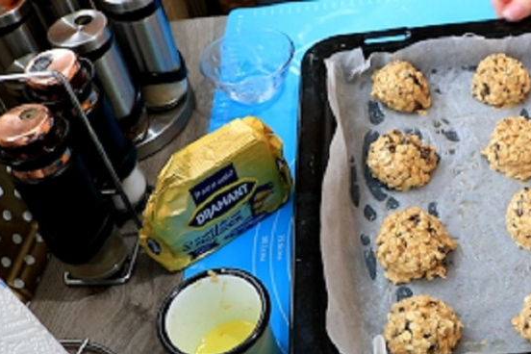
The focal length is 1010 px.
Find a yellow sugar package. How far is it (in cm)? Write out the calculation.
Position in the image: (214, 191)
Opposite edges: (147, 253), (276, 136)
Size in pixels = sqrt((276 - 147)^2 + (253 - 136)^2) = 174 px
Physical size: about 14.4 cm
Distance from the camera = focal length * physical size / size in pixels = 1010 * 14.4 / 174 = 83.6 cm
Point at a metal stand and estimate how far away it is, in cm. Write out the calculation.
Position in the image: (109, 168)
Opposite edges: (32, 72), (132, 274)
Size in pixels = sqrt((132 - 32)^2 + (274 - 72)^2) = 225 px
Physical size: about 19.2 cm
Distance from the camera = focal length * physical size / size in pixels = 1010 * 19.2 / 225 = 86.2 cm
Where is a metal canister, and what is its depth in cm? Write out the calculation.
Position in the image: (58, 190)
Opposite edges: (12, 110), (108, 275)
Size in pixels = sqrt((108 - 12)^2 + (275 - 110)^2) = 191 px
Physical size: about 14.2 cm
Distance from the camera = focal length * physical size / size in pixels = 1010 * 14.2 / 191 = 75.1 cm
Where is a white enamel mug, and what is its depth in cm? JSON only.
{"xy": [211, 314], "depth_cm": 77.2}
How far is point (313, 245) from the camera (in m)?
0.819
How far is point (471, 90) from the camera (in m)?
1.015
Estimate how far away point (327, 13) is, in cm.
110.8
